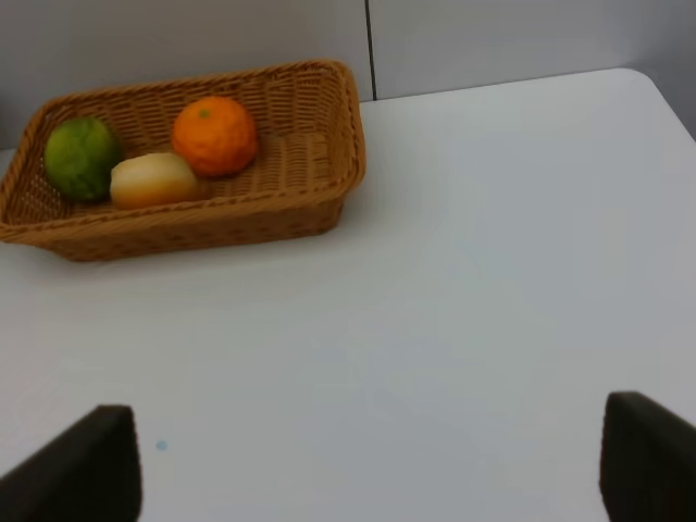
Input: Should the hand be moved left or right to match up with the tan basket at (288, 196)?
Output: Going by the photo, left.
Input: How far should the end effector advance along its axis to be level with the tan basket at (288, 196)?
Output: 0.370 meters from the fingertips.
